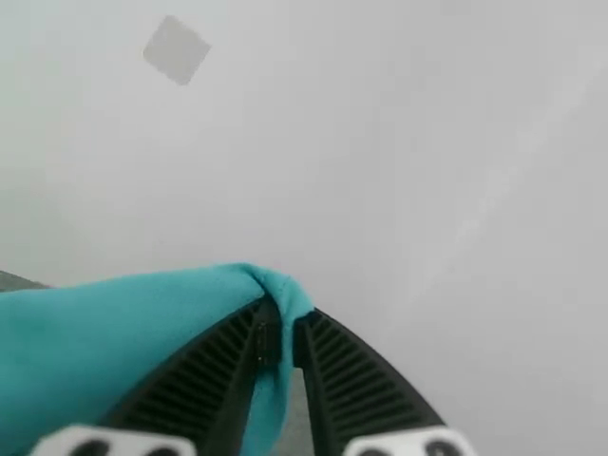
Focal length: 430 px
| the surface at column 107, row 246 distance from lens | 0.593 m. |
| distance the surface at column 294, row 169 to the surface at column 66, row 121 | 0.285 m. |
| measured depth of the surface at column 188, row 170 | 0.567 m. |
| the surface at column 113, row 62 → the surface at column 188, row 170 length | 0.150 m. |
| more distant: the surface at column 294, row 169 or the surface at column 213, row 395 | The surface at column 294, row 169. |
